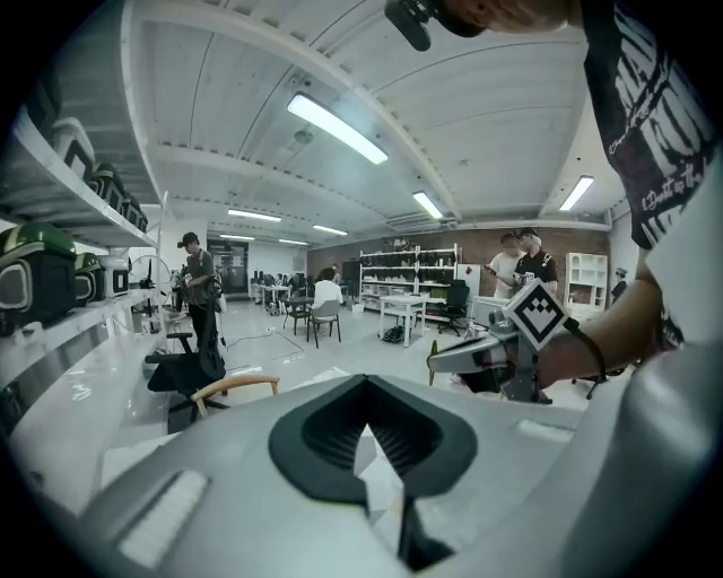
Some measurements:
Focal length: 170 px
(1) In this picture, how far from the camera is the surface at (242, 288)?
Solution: Somewhere near 4.91 m.
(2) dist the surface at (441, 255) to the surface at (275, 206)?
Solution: 4.27 m or so.
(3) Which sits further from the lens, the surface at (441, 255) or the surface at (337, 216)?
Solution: Probably the surface at (337, 216).
